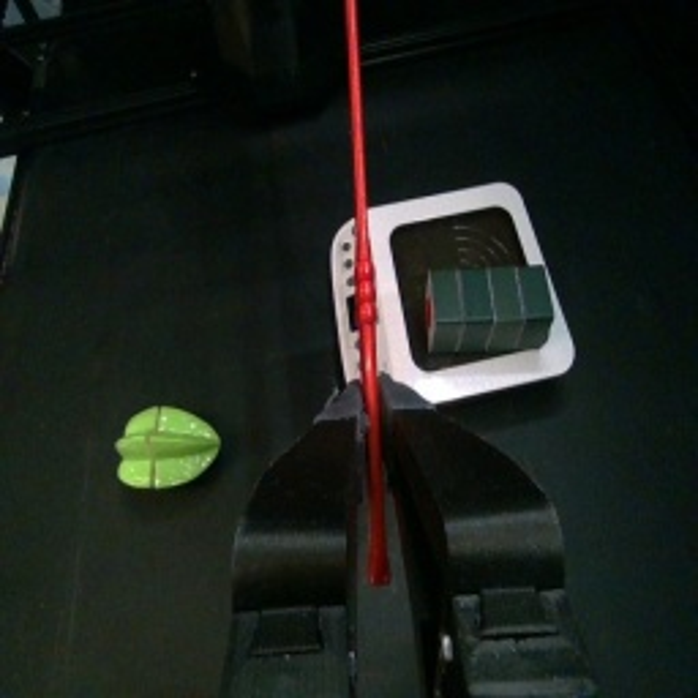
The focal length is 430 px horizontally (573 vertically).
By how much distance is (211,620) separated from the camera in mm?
298

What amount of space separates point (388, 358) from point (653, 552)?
0.710 ft

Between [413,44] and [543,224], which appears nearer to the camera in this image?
[543,224]

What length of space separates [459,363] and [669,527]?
175 millimetres

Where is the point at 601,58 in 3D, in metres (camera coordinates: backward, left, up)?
(-0.525, -0.310, 0.268)

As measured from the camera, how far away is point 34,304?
41.6 centimetres

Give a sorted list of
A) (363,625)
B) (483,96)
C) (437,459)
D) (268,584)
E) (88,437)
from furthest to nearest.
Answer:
(483,96) > (88,437) > (363,625) > (437,459) > (268,584)

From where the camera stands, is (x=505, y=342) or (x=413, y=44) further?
(x=413, y=44)

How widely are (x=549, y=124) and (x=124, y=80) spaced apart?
51.9 centimetres

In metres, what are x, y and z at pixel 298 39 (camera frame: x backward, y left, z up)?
(-0.485, 0.060, 0.263)

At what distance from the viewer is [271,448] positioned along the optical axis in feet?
1.136

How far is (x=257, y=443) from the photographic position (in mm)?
349

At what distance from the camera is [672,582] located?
0.970 ft

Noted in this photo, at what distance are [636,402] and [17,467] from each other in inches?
20.14

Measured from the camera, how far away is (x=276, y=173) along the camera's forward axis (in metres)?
0.472

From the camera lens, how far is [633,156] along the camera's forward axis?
1.505ft

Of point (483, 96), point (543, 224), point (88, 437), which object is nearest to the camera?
point (88, 437)

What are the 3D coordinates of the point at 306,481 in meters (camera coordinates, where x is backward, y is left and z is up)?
(-0.086, 0.009, -0.020)

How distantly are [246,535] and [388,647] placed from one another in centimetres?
25.4

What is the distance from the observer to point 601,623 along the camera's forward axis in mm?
287

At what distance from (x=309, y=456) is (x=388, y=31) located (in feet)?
1.773

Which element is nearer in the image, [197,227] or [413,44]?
[197,227]

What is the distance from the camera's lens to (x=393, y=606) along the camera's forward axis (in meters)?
0.298
